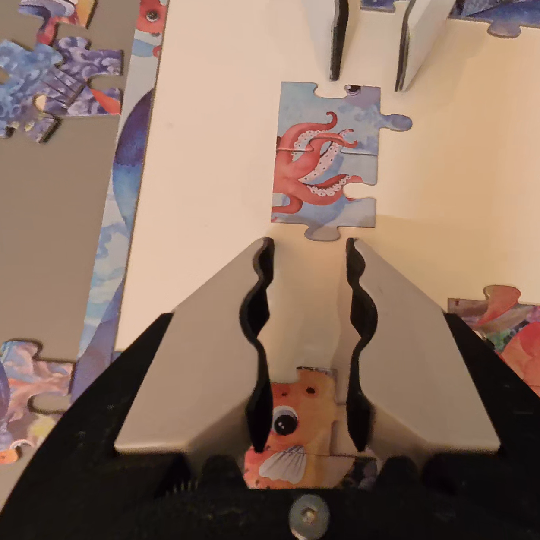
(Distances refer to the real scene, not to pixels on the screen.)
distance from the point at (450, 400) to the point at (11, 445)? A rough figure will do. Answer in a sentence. The point at (450, 400) and the point at (11, 445) are 17 cm apart.
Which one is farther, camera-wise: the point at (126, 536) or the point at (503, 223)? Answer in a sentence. Seen from the camera, of the point at (126, 536) and the point at (503, 223) the further one is the point at (503, 223).
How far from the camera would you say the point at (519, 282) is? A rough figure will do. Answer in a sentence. Judging by eye, the point at (519, 282) is 14 cm from the camera.
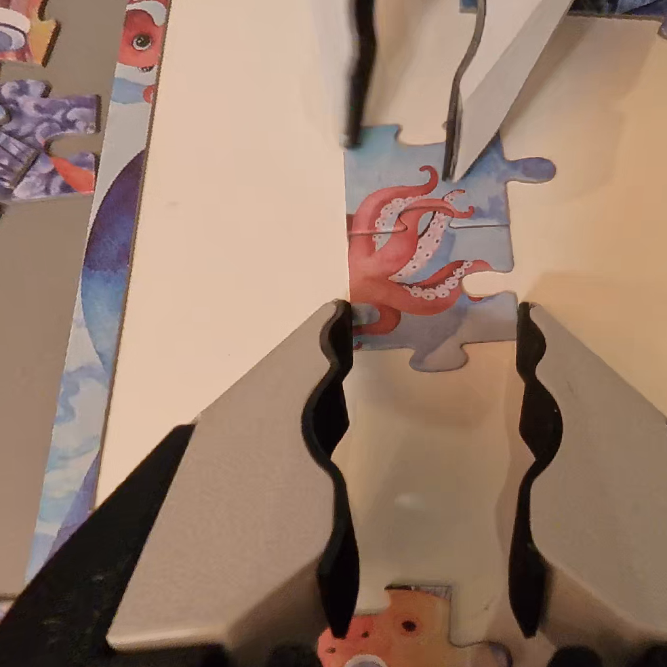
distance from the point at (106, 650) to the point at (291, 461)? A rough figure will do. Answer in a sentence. The point at (106, 650) and the point at (291, 461) are 3 cm apart.
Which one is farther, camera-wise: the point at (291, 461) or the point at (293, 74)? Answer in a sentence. Seen from the camera, of the point at (291, 461) and the point at (293, 74) the further one is the point at (293, 74).
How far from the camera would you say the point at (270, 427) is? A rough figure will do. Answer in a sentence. Judging by eye, the point at (270, 427) is 10 cm from the camera.
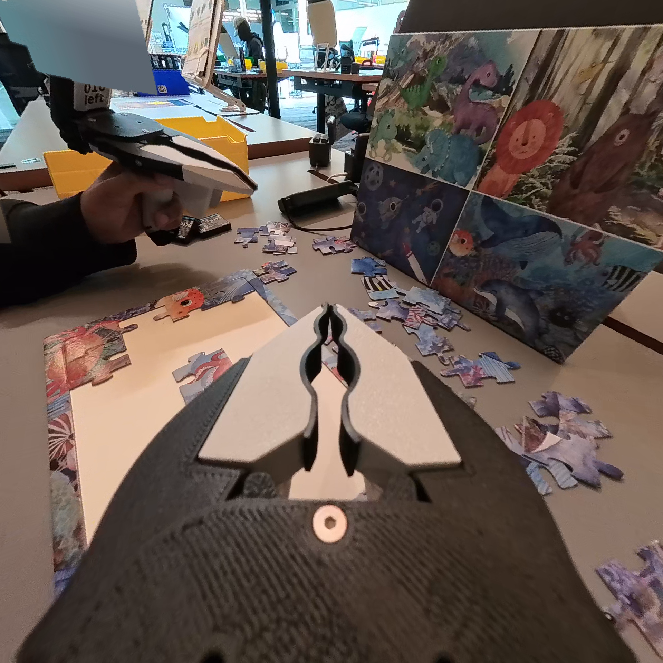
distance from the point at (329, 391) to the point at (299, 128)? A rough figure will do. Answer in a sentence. The point at (329, 391) and the point at (299, 128) are 98 cm apart.
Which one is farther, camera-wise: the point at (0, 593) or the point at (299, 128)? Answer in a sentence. Seen from the camera, of the point at (0, 593) and the point at (299, 128) the further one is the point at (299, 128).
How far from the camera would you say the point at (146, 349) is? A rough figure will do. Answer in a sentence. Judging by eye, the point at (146, 349) is 27 cm from the camera.
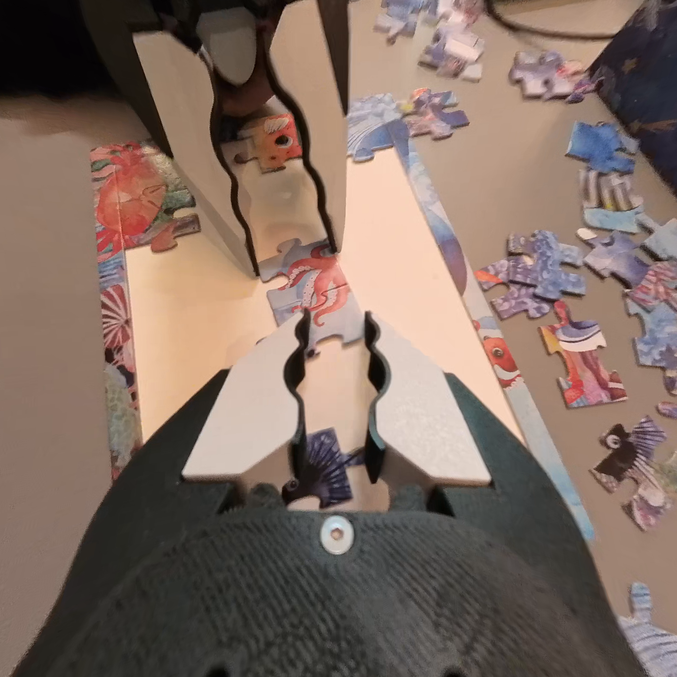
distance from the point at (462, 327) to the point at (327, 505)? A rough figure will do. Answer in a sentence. The point at (462, 327) and the point at (327, 505) are 12 cm apart.
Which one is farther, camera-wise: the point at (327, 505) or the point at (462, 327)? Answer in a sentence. Seen from the camera, of the point at (327, 505) and the point at (462, 327) the further one is the point at (462, 327).
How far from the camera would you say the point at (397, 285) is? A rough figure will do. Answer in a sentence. Judging by eye, the point at (397, 285) is 17 cm from the camera.
